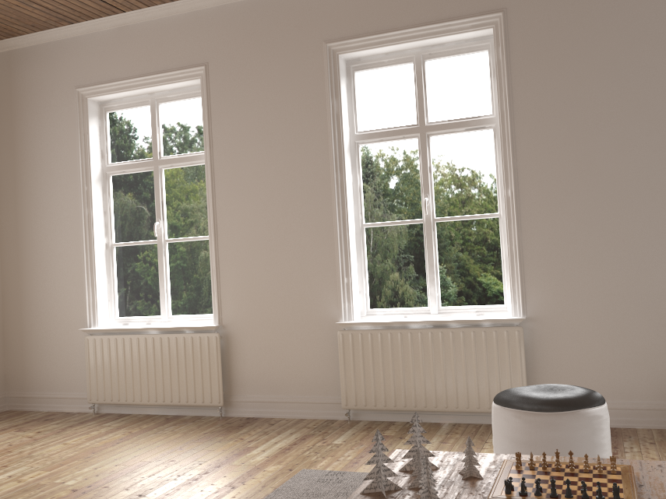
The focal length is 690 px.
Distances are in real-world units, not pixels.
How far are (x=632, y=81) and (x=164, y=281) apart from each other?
362 cm

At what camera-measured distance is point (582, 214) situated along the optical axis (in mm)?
4191

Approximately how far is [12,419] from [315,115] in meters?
3.34

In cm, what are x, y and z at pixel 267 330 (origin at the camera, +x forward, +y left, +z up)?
(495, 47, -58)

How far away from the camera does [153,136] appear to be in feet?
18.1

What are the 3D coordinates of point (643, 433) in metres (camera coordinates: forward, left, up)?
(3.95, -1.77, -1.05)

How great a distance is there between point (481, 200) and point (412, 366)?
3.91ft

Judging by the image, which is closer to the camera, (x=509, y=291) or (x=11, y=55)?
(x=509, y=291)

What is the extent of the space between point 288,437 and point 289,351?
28.8 inches

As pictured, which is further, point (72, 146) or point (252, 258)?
point (72, 146)

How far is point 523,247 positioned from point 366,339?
1.18 m

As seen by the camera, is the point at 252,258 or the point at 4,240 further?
the point at 4,240

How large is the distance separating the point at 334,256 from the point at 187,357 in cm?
136

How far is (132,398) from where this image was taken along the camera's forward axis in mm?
5266

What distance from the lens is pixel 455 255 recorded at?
4677 millimetres

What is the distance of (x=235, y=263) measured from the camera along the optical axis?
5.04m

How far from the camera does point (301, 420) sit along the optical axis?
15.7 ft

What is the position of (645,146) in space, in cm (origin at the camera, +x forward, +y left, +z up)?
(407, -184, 61)

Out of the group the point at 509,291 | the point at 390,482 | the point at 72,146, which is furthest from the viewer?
the point at 72,146

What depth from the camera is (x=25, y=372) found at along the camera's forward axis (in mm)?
5749

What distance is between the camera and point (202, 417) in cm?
506

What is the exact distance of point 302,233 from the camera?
15.9ft

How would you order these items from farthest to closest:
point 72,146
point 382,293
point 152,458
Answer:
point 72,146
point 382,293
point 152,458
